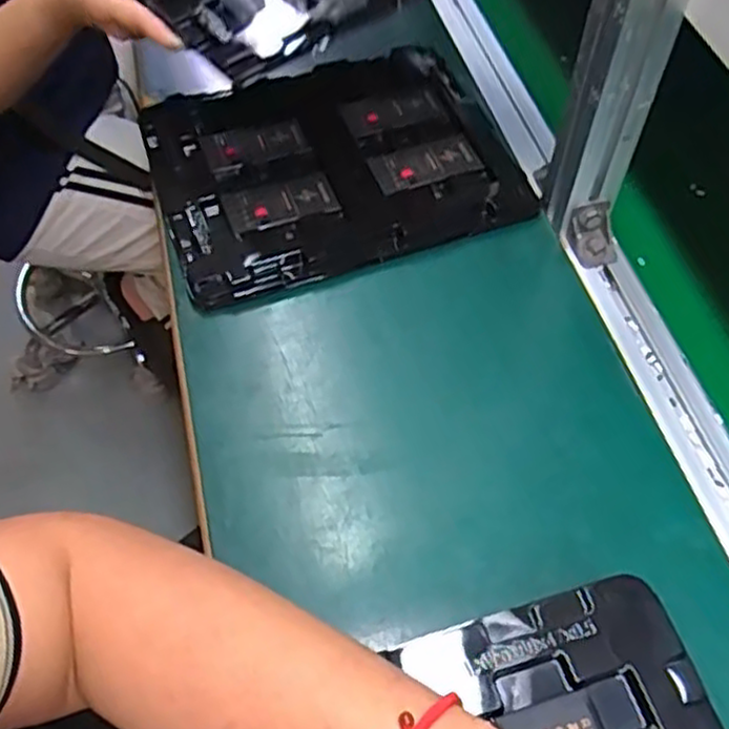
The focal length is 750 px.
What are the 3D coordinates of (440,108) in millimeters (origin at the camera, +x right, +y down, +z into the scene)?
(65, -219, 646)

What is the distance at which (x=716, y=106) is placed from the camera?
62.3cm

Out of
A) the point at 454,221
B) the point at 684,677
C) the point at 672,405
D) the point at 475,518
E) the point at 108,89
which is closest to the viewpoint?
the point at 684,677

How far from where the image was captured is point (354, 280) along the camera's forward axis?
56.8 centimetres

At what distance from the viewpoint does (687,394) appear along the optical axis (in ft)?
1.699

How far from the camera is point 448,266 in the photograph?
0.572 metres

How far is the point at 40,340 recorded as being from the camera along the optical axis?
1.289 m

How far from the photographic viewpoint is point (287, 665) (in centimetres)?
30.4

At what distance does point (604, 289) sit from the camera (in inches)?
22.31

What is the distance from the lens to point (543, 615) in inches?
14.57

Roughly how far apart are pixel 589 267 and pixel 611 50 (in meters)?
0.163

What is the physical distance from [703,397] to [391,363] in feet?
0.706

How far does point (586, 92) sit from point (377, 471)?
0.934 feet

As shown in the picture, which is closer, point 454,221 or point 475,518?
point 475,518

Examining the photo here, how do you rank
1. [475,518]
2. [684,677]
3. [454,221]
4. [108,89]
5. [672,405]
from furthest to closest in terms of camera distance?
[108,89]
[454,221]
[672,405]
[475,518]
[684,677]

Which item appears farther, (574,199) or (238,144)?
(238,144)

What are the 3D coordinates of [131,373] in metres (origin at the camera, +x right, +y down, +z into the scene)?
(-0.404, 0.015, 1.306)

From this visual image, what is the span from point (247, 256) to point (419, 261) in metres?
0.130

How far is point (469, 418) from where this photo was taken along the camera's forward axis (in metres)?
0.498

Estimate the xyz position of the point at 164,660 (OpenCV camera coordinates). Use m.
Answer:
(-0.081, 0.120, 0.304)

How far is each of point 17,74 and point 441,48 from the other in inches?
15.48

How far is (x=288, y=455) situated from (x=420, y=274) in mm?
176
